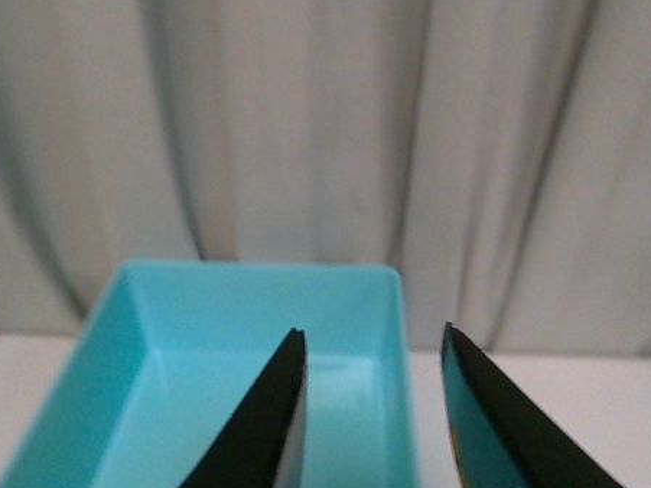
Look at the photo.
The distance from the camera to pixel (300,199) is 44.6 cm.
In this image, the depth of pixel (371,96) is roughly 39.8 cm.
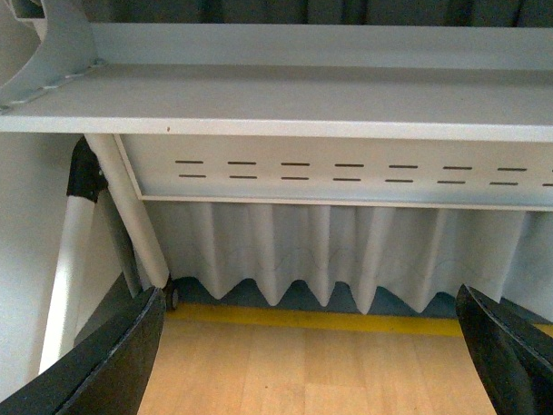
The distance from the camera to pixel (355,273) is 78.1 cm.
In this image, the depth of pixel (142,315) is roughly 8.4 cm.
